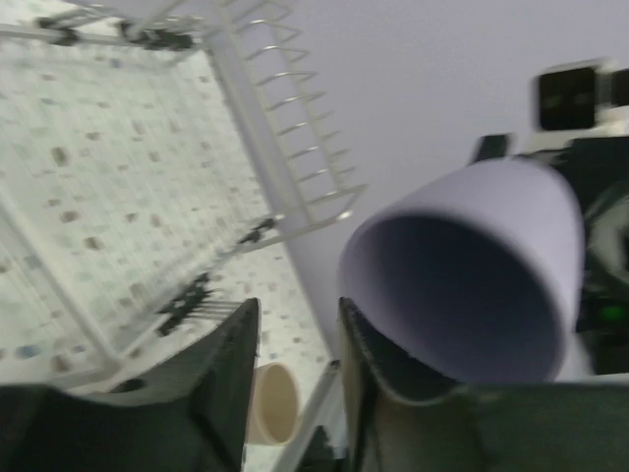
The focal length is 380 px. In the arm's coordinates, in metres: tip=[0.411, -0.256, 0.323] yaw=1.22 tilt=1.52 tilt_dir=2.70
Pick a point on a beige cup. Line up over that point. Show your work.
Beige cup: at (273, 415)
Spot straight below the gripper: (299, 302)
Error right in the picture ≈ 0.286 m (measured in the arm's xy plane; from this camera angle, the point appears left of the landing spot)
Error up in the picture ≈ 0.031 m (measured in the arm's xy plane; from this camera angle, the point appears below the landing spot)
Picture right, in the arm's axes = (cos(yaw), sin(yaw)) = (cos(1.22), sin(1.22)) = (0.344, 0.939)
Picture up, in the arm's axes = (-sin(yaw), cos(yaw)) = (-0.939, 0.344)
Move = error right * picture right + error up * picture up = 0.286 * (0.344, 0.939) + 0.031 * (-0.939, 0.344) = (0.069, 0.279) m
New position = tip + move = (0.411, -0.256) + (0.069, 0.279) = (0.480, 0.023) m
Distance to move = sqrt(0.069^2 + 0.279^2) = 0.287 m
Lined up before moving (within 0.02 m)? 0.287 >= 0.02, so no
